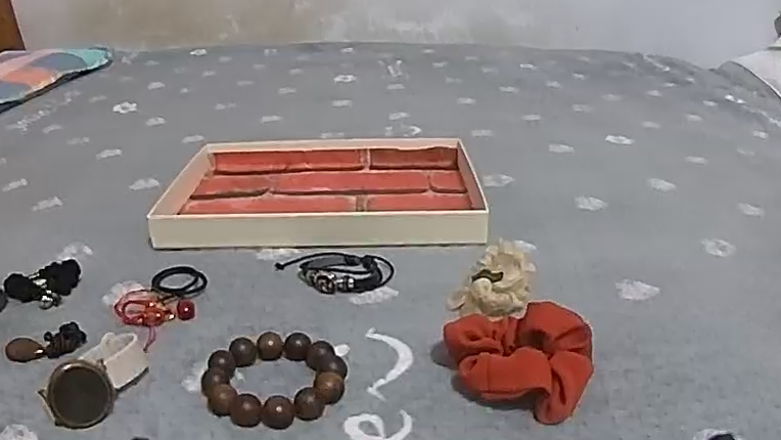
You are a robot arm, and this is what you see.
I'd like the distance from the camera to the orange scrunchie at (x=525, y=356). Use centimeters.
Answer: I'd say 37.2 centimeters.
Compute the real length of the orange scrunchie at (x=525, y=356). Use centimeters.
Answer: It measures roughly 9.8 centimeters.
What's the distance from my viewpoint to the red-lined tray at (x=241, y=194), in centimeters?
Answer: Roughly 70.9 centimeters.
The orange scrunchie at (x=525, y=356) is how far from the red-lined tray at (x=241, y=194), in centimeters?
Answer: Somewhere around 45.4 centimeters.
